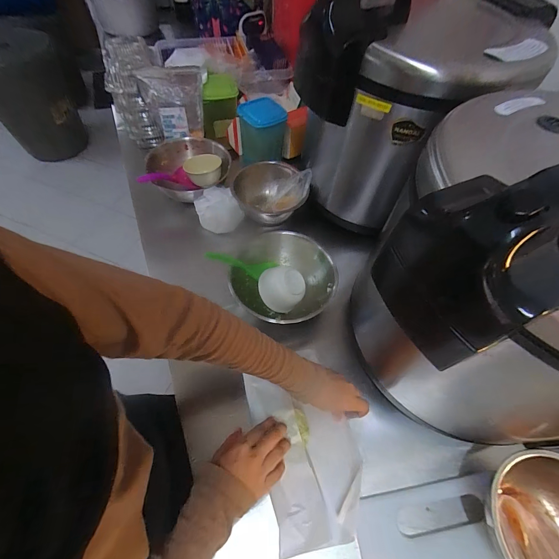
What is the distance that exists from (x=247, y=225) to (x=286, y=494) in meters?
0.520

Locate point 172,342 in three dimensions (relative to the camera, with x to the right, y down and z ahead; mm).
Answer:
(-124, 73, 343)

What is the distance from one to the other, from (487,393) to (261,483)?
0.999 ft

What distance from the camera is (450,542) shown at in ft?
1.321

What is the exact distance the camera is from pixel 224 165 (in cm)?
71.1

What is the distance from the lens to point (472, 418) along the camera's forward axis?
0.396 meters

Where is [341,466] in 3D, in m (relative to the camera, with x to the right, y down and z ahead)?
(0.093, 0.278, 0.442)

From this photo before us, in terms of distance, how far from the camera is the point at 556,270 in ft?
0.707

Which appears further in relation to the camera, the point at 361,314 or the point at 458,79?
the point at 361,314

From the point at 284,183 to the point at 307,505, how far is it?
55.9 centimetres

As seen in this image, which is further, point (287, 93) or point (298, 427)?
point (287, 93)

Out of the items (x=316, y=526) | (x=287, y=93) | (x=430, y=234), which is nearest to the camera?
(x=430, y=234)

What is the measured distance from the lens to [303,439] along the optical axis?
1.408 ft

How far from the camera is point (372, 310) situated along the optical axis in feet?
1.704

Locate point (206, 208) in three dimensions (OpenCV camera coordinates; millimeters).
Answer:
(-164, -160, 663)

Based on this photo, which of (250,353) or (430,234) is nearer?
(430,234)

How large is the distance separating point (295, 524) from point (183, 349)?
10.17 inches

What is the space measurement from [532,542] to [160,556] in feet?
1.390

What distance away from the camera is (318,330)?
2.045ft

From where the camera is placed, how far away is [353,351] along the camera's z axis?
58.7cm

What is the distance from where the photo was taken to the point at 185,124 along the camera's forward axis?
72.8cm

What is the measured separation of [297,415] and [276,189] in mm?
444

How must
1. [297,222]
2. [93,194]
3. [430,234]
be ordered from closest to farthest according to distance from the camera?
1. [430,234]
2. [297,222]
3. [93,194]
